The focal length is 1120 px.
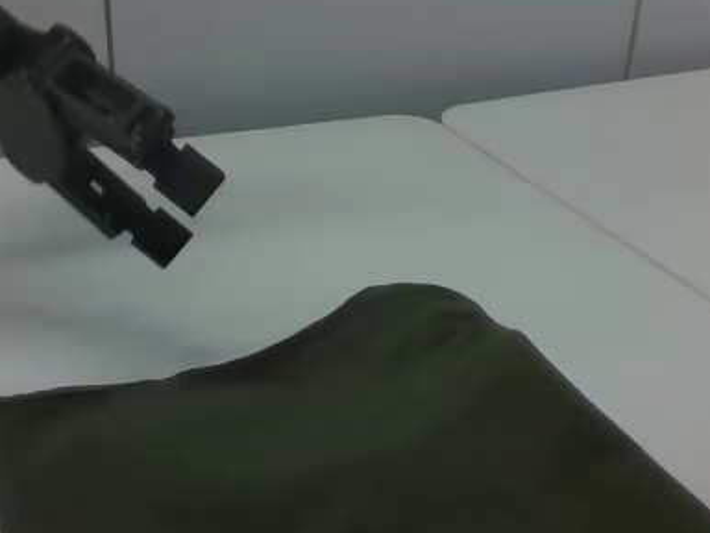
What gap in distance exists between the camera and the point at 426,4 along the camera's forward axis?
81.7cm

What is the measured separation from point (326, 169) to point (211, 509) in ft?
1.134

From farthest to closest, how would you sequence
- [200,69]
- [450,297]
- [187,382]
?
[200,69]
[450,297]
[187,382]

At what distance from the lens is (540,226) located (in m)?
0.635

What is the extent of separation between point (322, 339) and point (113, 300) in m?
0.110

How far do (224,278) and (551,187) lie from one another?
22.7cm

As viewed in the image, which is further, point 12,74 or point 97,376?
point 97,376

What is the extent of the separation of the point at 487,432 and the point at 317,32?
0.434m

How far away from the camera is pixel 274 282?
564 millimetres

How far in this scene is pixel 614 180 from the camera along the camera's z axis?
69.8cm

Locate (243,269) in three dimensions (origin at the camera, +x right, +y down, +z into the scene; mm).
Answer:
(-58, 1, 576)

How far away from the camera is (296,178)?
0.687 m

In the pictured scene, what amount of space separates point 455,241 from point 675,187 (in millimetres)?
160

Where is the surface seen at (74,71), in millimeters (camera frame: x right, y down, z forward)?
(-107, -75, 425)

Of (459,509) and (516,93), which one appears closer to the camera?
(459,509)

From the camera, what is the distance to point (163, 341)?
0.508 metres

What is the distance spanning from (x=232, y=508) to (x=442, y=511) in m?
0.074

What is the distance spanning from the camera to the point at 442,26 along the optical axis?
830mm

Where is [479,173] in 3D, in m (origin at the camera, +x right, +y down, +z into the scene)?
(0.077, -0.058, 0.705)

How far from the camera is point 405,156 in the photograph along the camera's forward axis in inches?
28.67

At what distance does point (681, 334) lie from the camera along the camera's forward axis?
52.9 cm

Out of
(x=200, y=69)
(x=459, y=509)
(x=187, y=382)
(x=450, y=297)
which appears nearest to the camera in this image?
(x=459, y=509)

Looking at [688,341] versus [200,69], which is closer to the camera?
[688,341]
